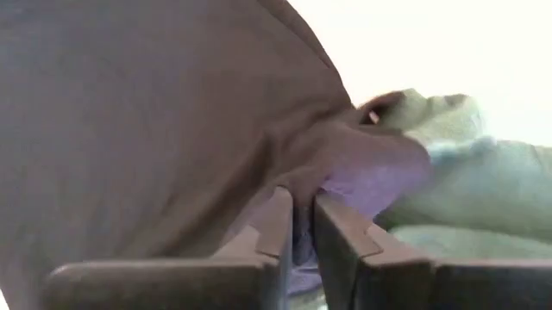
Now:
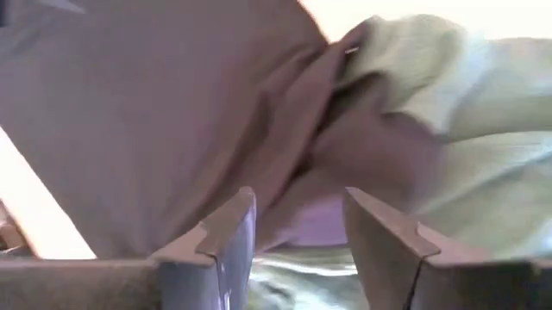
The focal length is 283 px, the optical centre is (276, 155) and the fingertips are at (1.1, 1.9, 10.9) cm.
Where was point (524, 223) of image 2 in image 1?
out of view
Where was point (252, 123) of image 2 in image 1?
[247, 166]
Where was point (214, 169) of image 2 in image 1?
[194, 206]
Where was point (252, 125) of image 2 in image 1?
[247, 168]
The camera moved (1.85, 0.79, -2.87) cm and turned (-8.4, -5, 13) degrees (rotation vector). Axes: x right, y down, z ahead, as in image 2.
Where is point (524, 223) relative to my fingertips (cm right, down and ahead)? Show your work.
In image 1: out of view, so can't triangulate
Estimated depth ≈ 18.4 cm
Right of the camera ≈ 16.4 cm
Down from the camera ≈ 4.5 cm
Offset = (right, down, depth) - fingertips = (16.4, 4.5, 18.4) - (1.1, 1.9, 10.9) = (15.3, 2.6, 7.5) cm
If I closed now, would that point be between the fingertips? no
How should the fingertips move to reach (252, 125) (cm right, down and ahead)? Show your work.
In image 1: (247, 168)
Lens distortion: small
Corrected for the turn = (247, 168) rotated by (8.4, 5, -13) degrees = (271, 130)
Shift in x = 271 - 252 = 19 px
Pixels from centre = 271 - 276 = -5 px
Depth = (focal length × move right - pixels from centre × move ahead) / shift = (283 × 1.85 - (-5) × (-2.87)) / 19 = (523.55 - 14.35) / 19 = 509.2 / 19 = 26.8 cm
Right of the camera = (x - centre x) × depth / focal length = (252 - 276) × 26.8 / 283 = -2.3 cm
Down from the camera = (y - centre y) × depth / focal length = (125 - 155) × 26.8 / 283 = -2.8 cm
Offset = (right, down, depth) - fingertips = (-2.3, -2.8, 26.8) - (1.1, 1.9, 10.9) = (-3.4, -4.7, 15.9) cm
If I closed now, would that point be between the fingertips? no
